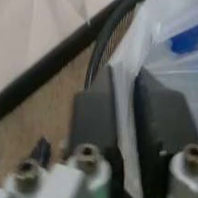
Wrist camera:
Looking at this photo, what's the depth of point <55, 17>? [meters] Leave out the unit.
0.567

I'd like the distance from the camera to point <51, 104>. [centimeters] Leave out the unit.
61.2

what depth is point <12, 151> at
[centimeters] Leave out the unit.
57.1

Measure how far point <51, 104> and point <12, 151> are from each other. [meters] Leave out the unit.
0.103

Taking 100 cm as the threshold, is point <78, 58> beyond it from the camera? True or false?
False

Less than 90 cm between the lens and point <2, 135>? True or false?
True

